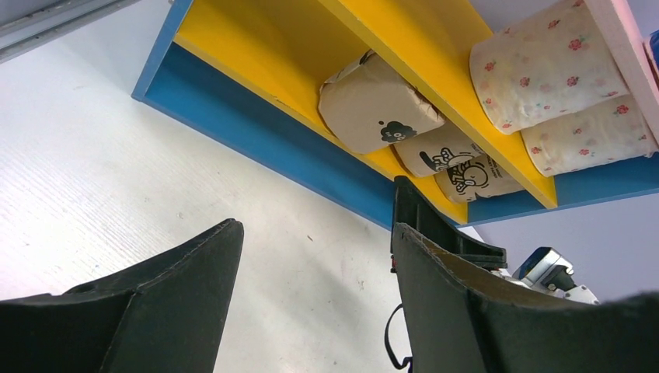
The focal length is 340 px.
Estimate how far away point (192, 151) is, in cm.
43.5
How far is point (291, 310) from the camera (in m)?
0.466
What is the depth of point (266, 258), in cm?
46.4
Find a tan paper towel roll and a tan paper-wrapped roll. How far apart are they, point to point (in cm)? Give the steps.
Tan paper towel roll: pixel (543, 66), depth ≈ 31.7 cm
Tan paper-wrapped roll: pixel (476, 178), depth ≈ 47.7 cm
Difference in the image plane ≈ 10.1 cm
Depth difference = 47.7 − 31.7 = 16.0 cm
Straight-line distance = √(difference in the image plane² + depth difference²) = √(10.1² + 16.0²) = 18.9 cm
